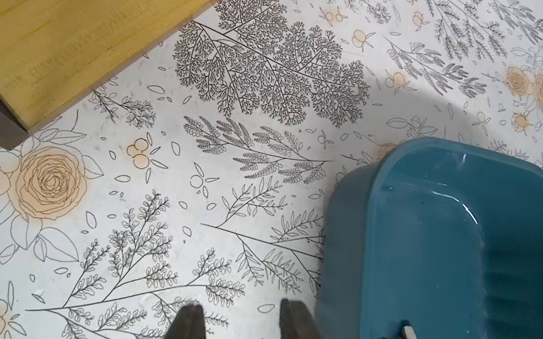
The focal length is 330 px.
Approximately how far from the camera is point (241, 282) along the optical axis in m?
0.22

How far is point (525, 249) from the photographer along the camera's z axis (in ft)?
0.88

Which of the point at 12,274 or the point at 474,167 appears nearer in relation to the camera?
the point at 12,274

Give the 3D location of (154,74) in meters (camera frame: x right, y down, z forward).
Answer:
(-0.077, -0.058, 0.204)

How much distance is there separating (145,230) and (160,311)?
4.4 cm

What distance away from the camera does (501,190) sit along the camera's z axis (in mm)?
259

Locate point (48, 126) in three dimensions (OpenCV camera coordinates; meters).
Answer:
(-0.130, -0.023, 0.178)

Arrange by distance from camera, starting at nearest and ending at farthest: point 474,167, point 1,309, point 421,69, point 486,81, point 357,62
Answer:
point 1,309 → point 474,167 → point 357,62 → point 421,69 → point 486,81

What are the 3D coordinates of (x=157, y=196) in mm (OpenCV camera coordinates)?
(-70, 15, 200)

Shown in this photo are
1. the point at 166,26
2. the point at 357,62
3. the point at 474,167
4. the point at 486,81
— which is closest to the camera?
the point at 166,26

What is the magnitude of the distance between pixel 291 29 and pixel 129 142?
0.14 metres

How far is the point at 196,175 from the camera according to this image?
0.690 ft

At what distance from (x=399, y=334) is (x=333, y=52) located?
0.20 metres

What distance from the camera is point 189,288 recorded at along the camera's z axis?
20.4 cm

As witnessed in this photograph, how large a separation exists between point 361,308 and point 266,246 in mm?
70

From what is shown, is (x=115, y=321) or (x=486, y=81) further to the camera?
(x=486, y=81)

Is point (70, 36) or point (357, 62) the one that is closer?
point (70, 36)

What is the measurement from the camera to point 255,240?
0.22 meters

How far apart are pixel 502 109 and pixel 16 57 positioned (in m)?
0.39

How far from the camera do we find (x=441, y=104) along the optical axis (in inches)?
11.60

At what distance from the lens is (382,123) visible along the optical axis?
27.0 cm

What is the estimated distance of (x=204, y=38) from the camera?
0.718ft

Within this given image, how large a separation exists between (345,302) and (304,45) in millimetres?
165
